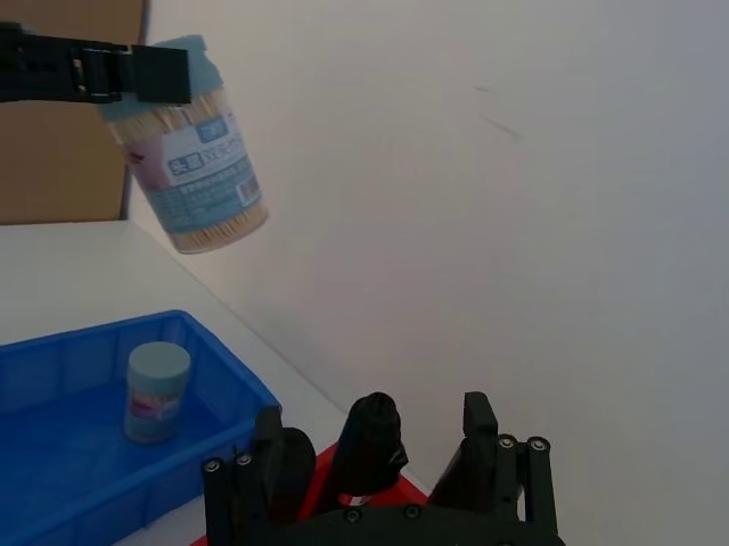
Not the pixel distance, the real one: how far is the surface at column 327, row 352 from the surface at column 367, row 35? Approximately 34.2 centimetres.
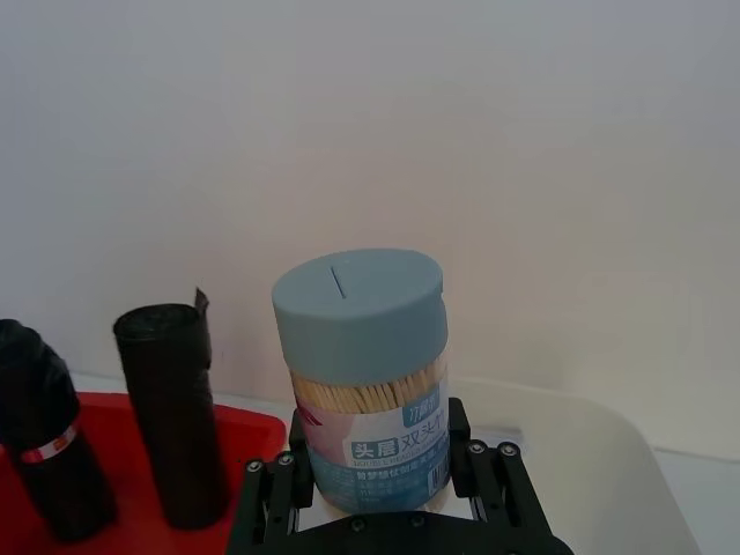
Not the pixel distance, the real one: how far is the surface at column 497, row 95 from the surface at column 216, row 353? Approximately 31.7 centimetres.
